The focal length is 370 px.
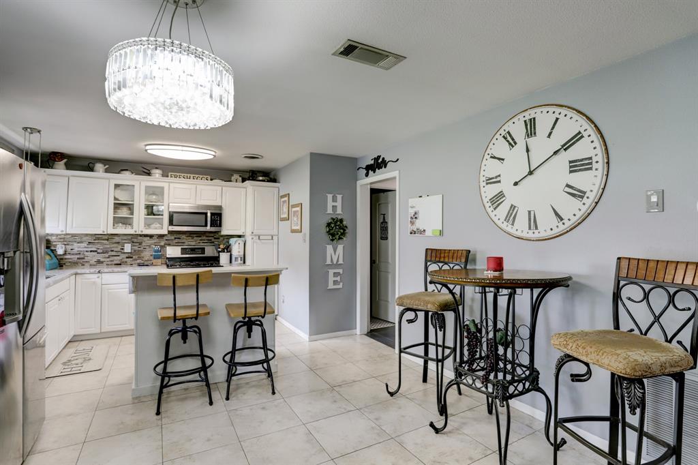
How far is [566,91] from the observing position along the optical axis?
2539 millimetres

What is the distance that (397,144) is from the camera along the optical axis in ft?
13.9

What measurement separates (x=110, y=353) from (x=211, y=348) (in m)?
1.67

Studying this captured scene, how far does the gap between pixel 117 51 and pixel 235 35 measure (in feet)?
2.10

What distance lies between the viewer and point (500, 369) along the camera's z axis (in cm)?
246

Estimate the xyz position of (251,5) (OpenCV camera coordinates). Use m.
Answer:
(-0.46, -1.07, 1.73)

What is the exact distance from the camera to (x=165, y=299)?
314cm

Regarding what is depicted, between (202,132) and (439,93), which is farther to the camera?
(202,132)

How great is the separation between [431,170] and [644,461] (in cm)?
268

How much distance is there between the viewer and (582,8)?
174 centimetres

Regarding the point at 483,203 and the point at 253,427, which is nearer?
the point at 253,427

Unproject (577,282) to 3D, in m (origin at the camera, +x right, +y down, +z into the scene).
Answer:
(1.54, 0.34, 2.46)

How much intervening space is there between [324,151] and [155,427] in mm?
3333

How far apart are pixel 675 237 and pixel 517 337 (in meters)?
1.26

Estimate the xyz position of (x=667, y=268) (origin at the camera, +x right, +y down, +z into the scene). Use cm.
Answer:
(161, 18, 185)

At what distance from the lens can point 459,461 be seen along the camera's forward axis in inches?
85.8

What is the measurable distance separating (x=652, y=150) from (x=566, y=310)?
113 cm

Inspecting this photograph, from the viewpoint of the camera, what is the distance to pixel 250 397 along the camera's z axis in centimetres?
303

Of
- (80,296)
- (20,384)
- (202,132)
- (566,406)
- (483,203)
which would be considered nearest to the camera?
(20,384)

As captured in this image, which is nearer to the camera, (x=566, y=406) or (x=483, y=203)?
(x=566, y=406)

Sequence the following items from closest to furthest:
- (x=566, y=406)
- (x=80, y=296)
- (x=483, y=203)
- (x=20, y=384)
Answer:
(x=20, y=384) < (x=566, y=406) < (x=483, y=203) < (x=80, y=296)

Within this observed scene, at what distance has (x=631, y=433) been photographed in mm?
2199

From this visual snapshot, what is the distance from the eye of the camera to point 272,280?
10.2 feet
